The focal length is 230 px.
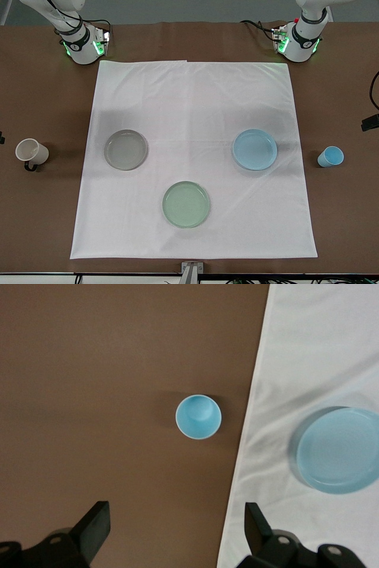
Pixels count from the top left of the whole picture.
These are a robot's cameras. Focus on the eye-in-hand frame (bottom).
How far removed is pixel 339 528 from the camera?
517 mm

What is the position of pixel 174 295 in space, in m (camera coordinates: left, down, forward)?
(0.031, -0.239, 0.411)

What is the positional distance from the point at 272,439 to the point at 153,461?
0.834 ft

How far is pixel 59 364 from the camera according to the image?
45.5cm

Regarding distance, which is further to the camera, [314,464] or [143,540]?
[143,540]

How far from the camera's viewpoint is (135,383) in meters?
0.457

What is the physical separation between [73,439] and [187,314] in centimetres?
35.2

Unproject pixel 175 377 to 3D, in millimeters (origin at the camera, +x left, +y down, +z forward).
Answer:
(31, -101, 450)

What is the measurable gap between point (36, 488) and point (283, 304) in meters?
0.654

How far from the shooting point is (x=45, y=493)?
1.767ft

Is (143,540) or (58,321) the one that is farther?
(143,540)

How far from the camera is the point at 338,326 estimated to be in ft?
1.338

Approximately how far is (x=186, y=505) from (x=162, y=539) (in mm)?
113

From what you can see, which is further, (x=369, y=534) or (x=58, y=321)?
(x=369, y=534)

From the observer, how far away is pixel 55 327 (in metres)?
0.437

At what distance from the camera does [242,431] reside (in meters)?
0.471

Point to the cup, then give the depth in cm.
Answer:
(198,416), 46.3 cm

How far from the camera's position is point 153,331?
42.9 centimetres

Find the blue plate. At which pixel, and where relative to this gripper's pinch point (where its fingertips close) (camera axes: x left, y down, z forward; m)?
(338,450), offset (-0.310, -0.017, 0.300)
